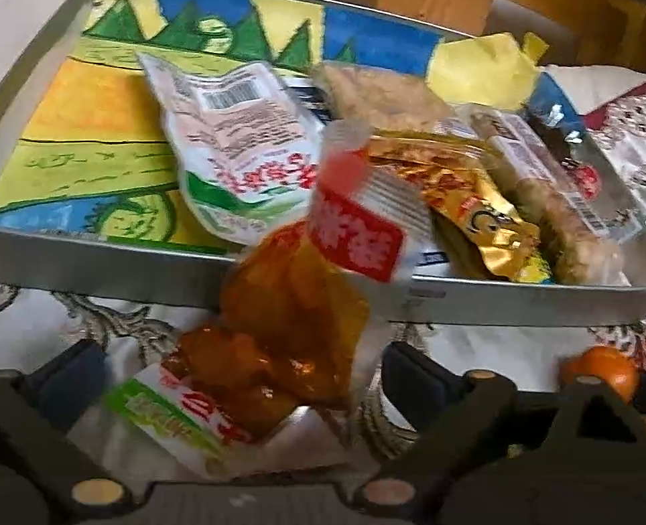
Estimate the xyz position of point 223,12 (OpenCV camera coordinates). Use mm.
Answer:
(-67, -179, 319)

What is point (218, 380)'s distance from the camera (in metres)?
0.15

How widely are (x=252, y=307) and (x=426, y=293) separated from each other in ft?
0.24

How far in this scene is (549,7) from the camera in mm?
439

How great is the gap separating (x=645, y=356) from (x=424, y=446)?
0.709 ft

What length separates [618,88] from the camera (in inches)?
14.56

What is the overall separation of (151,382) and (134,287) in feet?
0.13

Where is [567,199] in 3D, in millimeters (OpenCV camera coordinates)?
(134, -31, 245)

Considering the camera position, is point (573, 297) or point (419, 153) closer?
point (573, 297)

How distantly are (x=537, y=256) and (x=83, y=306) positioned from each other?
0.695 feet

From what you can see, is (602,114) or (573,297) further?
(602,114)

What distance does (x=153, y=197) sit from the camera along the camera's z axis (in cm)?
21.2

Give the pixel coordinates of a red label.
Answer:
(356, 238)

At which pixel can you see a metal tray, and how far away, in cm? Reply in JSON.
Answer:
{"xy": [80, 249], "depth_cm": 15.8}

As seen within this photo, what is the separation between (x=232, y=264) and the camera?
166 mm

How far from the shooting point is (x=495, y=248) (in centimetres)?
20.8

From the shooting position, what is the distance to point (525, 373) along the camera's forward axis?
0.659 ft

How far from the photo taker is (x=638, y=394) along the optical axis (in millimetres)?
182

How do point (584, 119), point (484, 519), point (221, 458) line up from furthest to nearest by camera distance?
1. point (584, 119)
2. point (221, 458)
3. point (484, 519)
